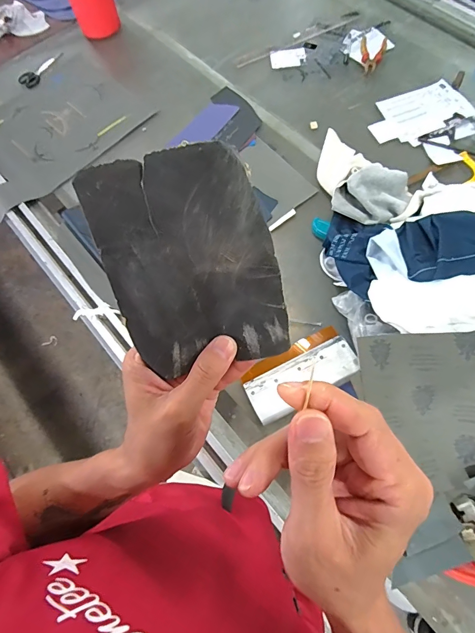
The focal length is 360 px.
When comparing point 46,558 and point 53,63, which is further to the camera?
point 53,63

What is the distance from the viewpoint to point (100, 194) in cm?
21.7

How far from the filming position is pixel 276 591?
346 mm

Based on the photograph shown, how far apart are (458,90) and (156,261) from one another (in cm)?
118.7

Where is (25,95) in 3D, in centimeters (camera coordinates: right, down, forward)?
(-65.8, -68.7, 112.0)

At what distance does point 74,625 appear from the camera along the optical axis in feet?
0.694

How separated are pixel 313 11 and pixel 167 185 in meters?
1.404

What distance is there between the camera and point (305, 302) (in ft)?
2.699

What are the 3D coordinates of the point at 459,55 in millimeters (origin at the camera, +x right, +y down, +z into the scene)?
(667, -784, 1082)

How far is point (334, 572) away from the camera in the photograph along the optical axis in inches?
6.79

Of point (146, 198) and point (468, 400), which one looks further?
point (468, 400)

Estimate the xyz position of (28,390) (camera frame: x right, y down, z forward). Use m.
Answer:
(-0.893, 0.316, 1.537)

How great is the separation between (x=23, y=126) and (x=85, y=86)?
22.4 centimetres

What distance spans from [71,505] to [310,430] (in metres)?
0.259

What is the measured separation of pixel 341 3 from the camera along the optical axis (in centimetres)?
122.0

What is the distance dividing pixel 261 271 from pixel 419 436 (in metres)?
0.541

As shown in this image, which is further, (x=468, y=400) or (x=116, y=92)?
(x=116, y=92)

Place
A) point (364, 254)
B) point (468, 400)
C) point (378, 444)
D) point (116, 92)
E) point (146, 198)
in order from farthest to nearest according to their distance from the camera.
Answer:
1. point (116, 92)
2. point (364, 254)
3. point (468, 400)
4. point (146, 198)
5. point (378, 444)

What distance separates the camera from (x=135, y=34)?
1192mm

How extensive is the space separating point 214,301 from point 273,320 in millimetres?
43

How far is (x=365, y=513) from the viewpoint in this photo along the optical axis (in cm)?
17.5

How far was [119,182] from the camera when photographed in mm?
217

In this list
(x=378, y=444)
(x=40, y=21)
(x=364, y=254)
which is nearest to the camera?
(x=378, y=444)
